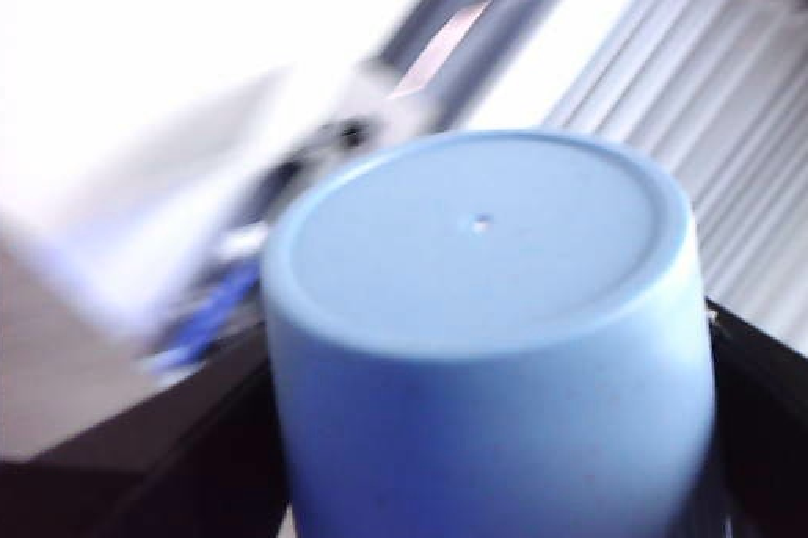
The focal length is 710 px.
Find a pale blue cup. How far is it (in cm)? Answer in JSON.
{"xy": [488, 338], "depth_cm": 7.9}
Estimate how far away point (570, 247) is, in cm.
8.9
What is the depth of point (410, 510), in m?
0.08
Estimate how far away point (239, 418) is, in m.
0.09
